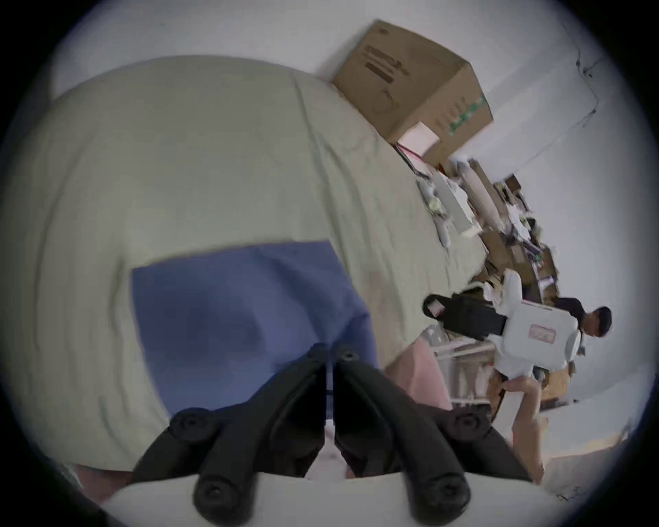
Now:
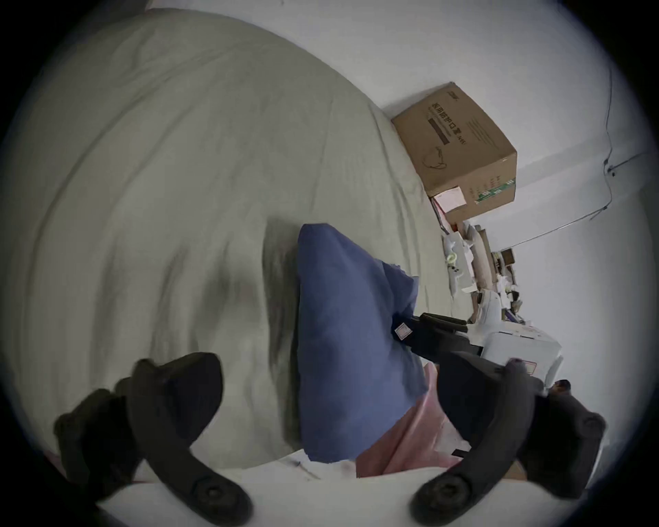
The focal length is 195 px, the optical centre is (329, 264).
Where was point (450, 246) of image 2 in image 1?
[430, 191]
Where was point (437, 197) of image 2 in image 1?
[401, 141]
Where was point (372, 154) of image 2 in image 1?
[280, 129]
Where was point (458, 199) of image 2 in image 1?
[428, 136]
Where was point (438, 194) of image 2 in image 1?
[400, 137]
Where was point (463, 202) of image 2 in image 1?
[435, 137]
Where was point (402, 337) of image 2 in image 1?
moved
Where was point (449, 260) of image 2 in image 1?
[432, 208]
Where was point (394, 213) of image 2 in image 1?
[314, 183]
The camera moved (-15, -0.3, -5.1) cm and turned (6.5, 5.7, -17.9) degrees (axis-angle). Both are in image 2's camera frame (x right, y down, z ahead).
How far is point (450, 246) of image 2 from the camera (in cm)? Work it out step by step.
Same point in image 1: (430, 191)
Lens distortion: too large to triangulate
Depth by eye: about 67.4 cm
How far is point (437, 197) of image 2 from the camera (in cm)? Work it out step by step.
Same point in image 1: (401, 141)
Lens distortion: too large to triangulate
Depth by eye: about 80.1 cm
